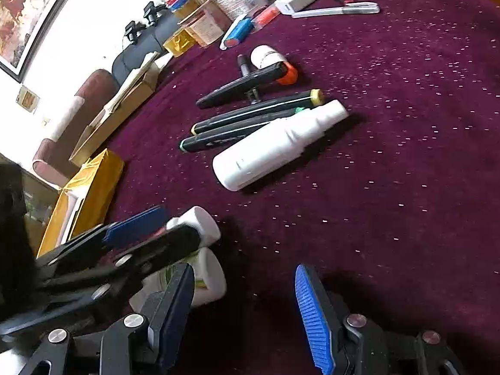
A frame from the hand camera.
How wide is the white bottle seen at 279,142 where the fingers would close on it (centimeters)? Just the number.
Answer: 2.9
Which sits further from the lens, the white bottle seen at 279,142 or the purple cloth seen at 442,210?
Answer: white bottle
